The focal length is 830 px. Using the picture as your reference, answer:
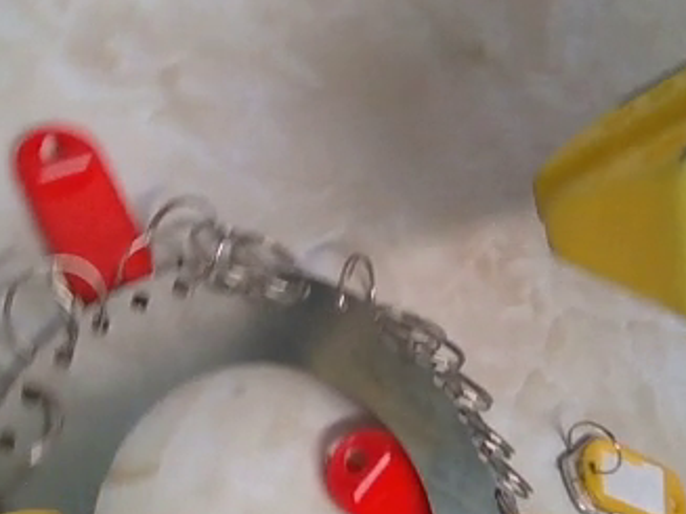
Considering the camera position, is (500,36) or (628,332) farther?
(500,36)

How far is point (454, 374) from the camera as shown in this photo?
0.24 metres

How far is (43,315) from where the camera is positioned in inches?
7.34

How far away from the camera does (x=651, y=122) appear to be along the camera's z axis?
20.4 centimetres

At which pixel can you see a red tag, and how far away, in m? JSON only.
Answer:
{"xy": [382, 496], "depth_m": 0.211}

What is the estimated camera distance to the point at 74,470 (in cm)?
17.7

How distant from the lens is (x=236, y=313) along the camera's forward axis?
215mm

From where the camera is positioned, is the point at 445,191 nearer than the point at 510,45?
Yes

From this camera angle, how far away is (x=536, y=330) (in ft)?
0.91

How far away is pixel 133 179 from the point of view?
214 millimetres

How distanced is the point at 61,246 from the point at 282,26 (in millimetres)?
113

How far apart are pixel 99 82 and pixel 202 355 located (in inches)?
3.13

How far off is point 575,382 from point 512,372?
0.03m

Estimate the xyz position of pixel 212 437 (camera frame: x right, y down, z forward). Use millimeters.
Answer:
(-32, 44, 199)

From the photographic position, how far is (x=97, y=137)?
0.697 ft

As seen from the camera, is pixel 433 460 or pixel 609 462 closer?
pixel 433 460

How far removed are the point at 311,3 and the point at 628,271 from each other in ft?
0.50

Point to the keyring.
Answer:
(252, 353)

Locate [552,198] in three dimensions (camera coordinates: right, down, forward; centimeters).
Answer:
(4.6, -1.3, 18.6)
